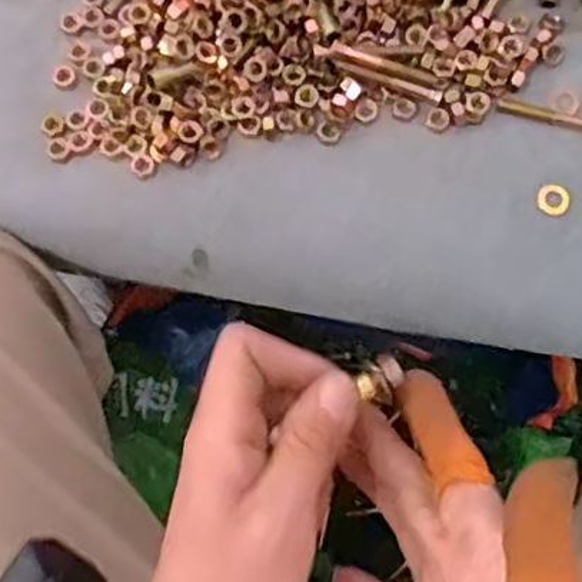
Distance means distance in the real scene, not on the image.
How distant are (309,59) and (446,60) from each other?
7.2 cm

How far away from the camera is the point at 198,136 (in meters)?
0.424

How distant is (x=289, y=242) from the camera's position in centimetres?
42.2

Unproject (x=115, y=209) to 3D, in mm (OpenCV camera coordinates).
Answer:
(-89, -42, 424)

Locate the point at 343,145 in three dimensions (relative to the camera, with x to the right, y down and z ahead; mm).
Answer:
(28, -76, 429)

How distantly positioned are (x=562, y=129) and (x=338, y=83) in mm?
119

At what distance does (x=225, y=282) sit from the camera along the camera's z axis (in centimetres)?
42.5

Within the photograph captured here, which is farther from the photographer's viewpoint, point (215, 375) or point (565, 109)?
point (565, 109)

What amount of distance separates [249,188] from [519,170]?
13.9 centimetres

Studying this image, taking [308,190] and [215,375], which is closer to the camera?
[215,375]

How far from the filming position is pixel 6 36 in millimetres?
459

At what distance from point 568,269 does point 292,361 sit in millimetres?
183

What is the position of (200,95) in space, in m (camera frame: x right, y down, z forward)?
(-0.047, -0.102, 0.433)

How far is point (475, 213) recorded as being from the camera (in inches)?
16.31

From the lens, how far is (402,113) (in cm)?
42.8

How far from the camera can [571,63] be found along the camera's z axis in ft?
1.397

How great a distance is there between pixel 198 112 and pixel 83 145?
6.2cm

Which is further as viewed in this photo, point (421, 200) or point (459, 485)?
point (421, 200)

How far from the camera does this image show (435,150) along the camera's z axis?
0.424 meters

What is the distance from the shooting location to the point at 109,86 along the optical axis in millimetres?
440

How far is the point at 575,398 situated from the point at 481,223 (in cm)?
19.1
